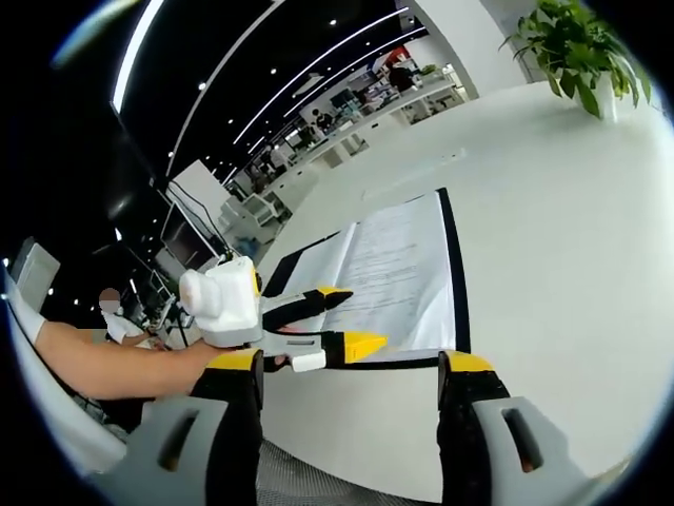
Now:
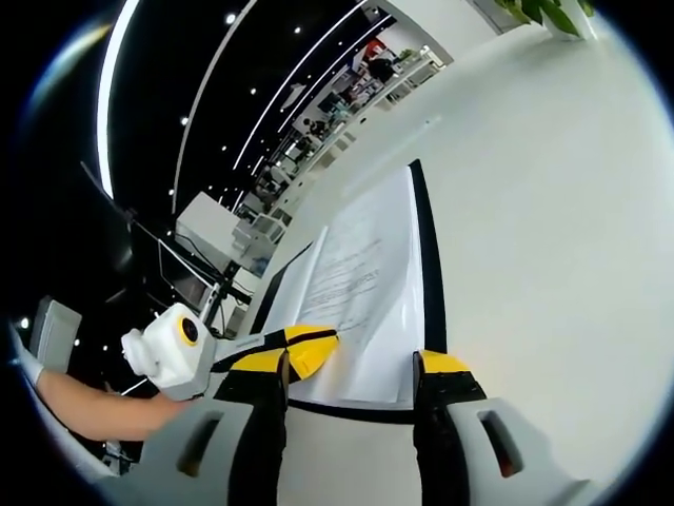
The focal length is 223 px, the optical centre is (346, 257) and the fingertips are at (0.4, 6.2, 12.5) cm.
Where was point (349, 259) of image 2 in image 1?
[386, 253]
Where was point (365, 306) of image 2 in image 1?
[409, 290]
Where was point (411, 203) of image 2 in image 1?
[440, 224]
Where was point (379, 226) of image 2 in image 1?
[414, 234]
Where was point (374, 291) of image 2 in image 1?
[415, 281]
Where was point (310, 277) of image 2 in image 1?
[343, 263]
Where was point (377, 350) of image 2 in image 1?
[416, 334]
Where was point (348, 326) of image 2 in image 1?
[393, 302]
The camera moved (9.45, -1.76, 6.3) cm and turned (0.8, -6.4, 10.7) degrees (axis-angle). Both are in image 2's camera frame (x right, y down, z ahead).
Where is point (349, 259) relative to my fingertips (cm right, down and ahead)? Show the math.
In image 1: (386, 253)
Lens distortion: small
With the camera's turn undone = (386, 253) rotated by (-0.8, 6.4, -10.7) degrees = (411, 246)
Shift in x = 411 − 349 = 62 px
Pixels from centre = 411 − 346 = 65 px
Depth = (focal length × move right − pixels from centre × move ahead) ÷ shift = (223 × 9.45 − 65 × 6.3) ÷ 62 = (2107.35 − 409.5) ÷ 62 = 1697.85 ÷ 62 = 27.4 cm
Right of the camera = (x − centre x) × depth ÷ focal length = (349 − 346) × 27.4 ÷ 223 = 0.4 cm
Down from the camera = (y − centre y) × depth ÷ focal length = (259 − 257) × 27.4 ÷ 223 = 0.2 cm
Offset = (right, down, depth) − fingertips = (0.4, 0.2, 27.4) − (0.4, 6.2, 12.5) = (0.0, -6.0, 14.9) cm
If I closed now, would that point be between the fingertips? no
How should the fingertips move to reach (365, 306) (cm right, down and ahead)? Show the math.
In image 1: (409, 290)
Lens distortion: small
With the camera's turn undone = (409, 290) rotated by (-0.8, 6.4, -10.7) degrees = (443, 279)
Shift in x = 443 − 365 = 78 px
Pixels from centre = 443 − 346 = 97 px
Depth = (focal length × move right − pixels from centre × move ahead) ÷ shift = (223 × 9.45 − 97 × 6.3) ÷ 78 = (2107.35 − 611.1) ÷ 78 = 1496.25 ÷ 78 = 19.2 cm
Right of the camera = (x − centre x) × depth ÷ focal length = (365 − 346) × 19.2 ÷ 223 = 1.6 cm
Down from the camera = (y − centre y) × depth ÷ focal length = (306 − 257) × 19.2 ÷ 223 = 4.2 cm
Offset = (right, down, depth) − fingertips = (1.6, 4.2, 19.2) − (0.4, 6.2, 12.5) = (1.2, -2.0, 6.7) cm
If I closed now, would that point be between the fingertips? no
